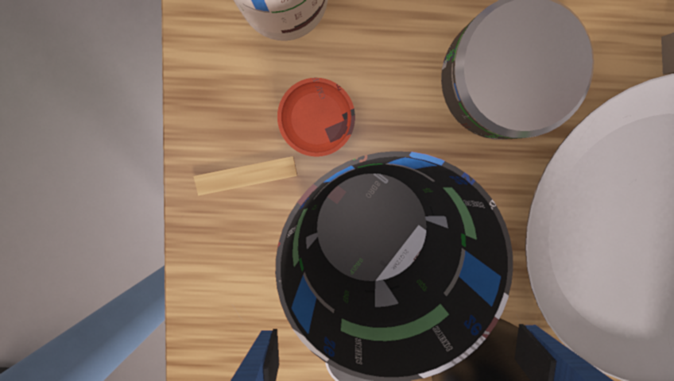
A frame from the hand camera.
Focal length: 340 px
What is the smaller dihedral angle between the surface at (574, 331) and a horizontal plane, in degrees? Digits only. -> 26
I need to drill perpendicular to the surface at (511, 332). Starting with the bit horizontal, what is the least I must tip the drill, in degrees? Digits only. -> 8
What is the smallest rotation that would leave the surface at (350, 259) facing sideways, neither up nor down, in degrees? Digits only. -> 90
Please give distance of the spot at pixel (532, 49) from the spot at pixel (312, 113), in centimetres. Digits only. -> 14.0
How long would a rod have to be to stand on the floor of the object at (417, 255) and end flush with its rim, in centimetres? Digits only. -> 9.1
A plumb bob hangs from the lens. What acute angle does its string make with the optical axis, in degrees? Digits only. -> 6
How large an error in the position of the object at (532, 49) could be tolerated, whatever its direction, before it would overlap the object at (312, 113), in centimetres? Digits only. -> 6.2
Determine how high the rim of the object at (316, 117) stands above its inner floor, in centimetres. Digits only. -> 0.7
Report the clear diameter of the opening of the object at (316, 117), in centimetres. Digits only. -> 4.7
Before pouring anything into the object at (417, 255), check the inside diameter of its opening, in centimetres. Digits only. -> 10.4
